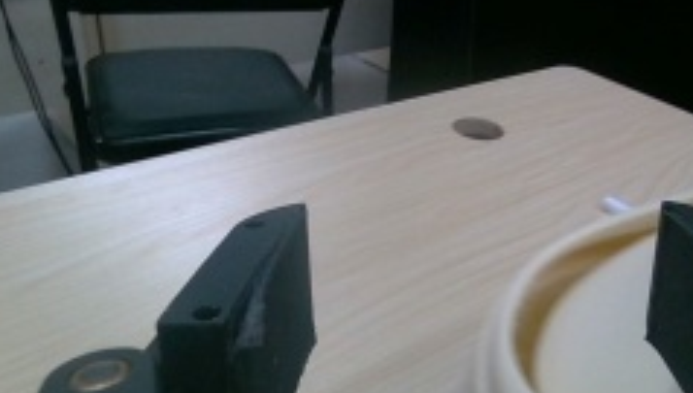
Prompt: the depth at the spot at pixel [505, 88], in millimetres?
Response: The camera is 690 millimetres from the spot at pixel [505, 88].

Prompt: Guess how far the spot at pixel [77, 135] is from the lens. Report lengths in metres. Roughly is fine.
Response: That's 1.09 metres.

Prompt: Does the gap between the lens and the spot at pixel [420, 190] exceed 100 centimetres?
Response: nope

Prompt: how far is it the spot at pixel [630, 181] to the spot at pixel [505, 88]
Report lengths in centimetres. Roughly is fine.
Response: Straight line: 21 centimetres.

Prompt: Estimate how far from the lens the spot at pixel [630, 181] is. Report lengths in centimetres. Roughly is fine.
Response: The spot at pixel [630, 181] sits about 52 centimetres away.

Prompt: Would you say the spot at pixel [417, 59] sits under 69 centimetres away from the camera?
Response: nope

